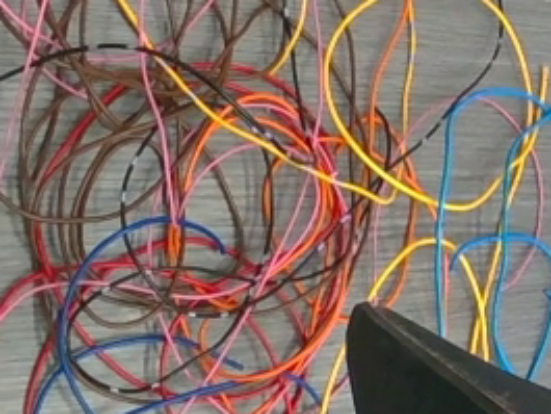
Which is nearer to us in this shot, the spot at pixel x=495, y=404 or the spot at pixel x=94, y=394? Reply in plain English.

Of the spot at pixel x=495, y=404 and the spot at pixel x=94, y=394, the camera is closer to the spot at pixel x=495, y=404.

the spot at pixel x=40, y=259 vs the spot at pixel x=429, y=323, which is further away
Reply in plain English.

Of the pair the spot at pixel x=40, y=259 and the spot at pixel x=429, y=323, the one farther out is the spot at pixel x=429, y=323.

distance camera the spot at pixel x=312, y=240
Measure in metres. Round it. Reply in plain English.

The range from the camera to the spot at pixel x=312, y=240 is 0.30 m.

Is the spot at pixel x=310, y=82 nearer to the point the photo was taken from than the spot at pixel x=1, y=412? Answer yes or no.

No

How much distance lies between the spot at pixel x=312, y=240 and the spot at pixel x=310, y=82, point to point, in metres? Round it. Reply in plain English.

From the spot at pixel x=312, y=240 to the spot at pixel x=310, y=82 it is 0.06 m.

